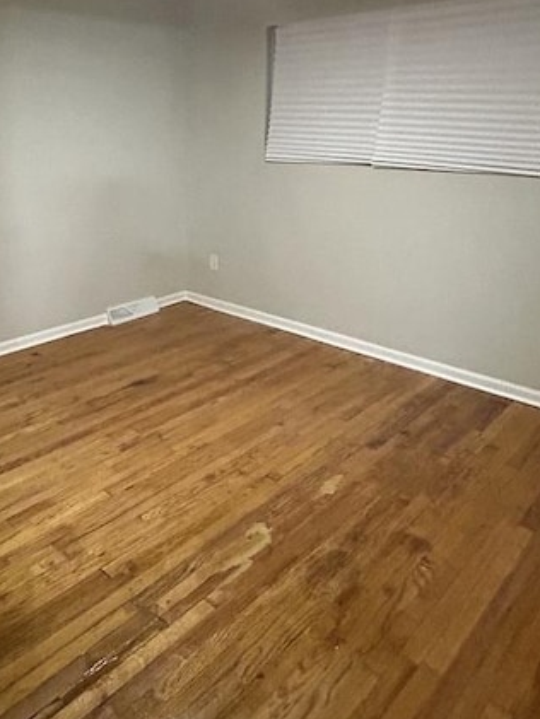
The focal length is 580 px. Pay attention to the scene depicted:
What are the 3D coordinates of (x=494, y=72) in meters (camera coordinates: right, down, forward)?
(1.16, -1.50, 2.90)

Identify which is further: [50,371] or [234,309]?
[234,309]

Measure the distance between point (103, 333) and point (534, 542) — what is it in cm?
278

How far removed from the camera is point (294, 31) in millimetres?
3480

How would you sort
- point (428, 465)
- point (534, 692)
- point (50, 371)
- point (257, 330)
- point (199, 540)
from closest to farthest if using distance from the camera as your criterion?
point (534, 692) → point (199, 540) → point (428, 465) → point (50, 371) → point (257, 330)

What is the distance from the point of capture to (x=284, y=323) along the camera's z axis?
422 cm

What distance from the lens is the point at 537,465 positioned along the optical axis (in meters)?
2.81

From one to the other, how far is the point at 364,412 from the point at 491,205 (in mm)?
1273

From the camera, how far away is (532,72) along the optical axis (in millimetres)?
2809

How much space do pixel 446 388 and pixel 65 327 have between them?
2463mm

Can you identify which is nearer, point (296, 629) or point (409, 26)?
point (296, 629)

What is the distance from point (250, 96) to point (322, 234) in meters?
1.13

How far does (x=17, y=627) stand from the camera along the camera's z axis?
6.07 ft

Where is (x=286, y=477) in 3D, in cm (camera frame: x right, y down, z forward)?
(5, 45, 261)

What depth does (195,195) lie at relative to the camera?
4.43 m

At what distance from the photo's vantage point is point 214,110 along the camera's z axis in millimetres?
4065

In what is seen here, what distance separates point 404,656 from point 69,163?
3.20 m

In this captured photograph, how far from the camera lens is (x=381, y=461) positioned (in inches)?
109

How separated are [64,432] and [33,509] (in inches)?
22.0

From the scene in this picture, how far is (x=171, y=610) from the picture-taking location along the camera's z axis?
6.39ft

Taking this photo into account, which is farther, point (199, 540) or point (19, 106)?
point (19, 106)

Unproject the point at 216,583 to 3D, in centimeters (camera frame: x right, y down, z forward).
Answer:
(-19, 68, 206)

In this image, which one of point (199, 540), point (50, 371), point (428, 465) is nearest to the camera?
point (199, 540)
